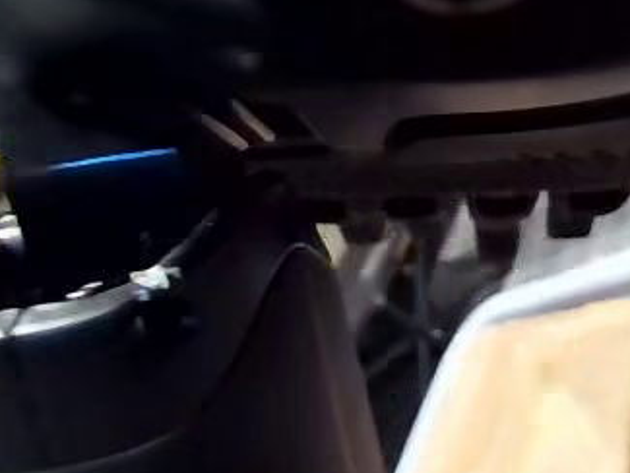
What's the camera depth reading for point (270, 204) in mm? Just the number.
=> 64
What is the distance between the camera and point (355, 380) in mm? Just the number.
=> 74
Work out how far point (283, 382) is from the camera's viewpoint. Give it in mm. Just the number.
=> 61
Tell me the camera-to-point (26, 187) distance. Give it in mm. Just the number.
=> 63
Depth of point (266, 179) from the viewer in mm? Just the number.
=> 65
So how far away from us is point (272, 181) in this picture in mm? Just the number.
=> 66
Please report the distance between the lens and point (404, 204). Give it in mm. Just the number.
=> 76
